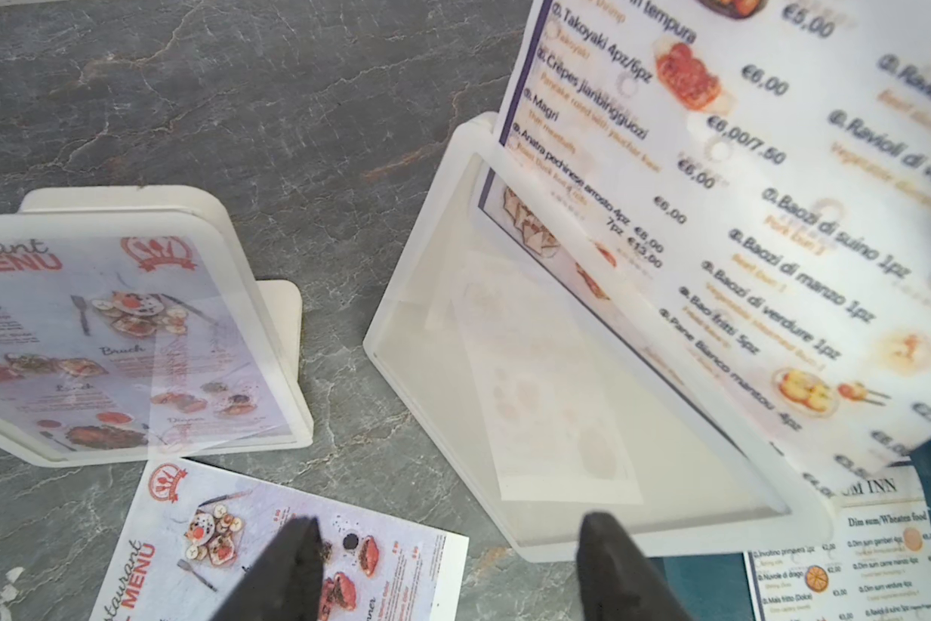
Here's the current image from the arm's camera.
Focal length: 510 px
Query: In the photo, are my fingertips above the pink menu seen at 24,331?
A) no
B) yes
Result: A
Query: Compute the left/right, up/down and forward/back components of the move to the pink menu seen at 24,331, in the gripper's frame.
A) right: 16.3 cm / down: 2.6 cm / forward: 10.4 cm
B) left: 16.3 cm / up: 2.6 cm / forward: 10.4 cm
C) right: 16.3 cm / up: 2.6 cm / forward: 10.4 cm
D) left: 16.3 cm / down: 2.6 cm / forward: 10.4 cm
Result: D
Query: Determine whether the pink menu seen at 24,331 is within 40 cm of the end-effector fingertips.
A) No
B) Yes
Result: B
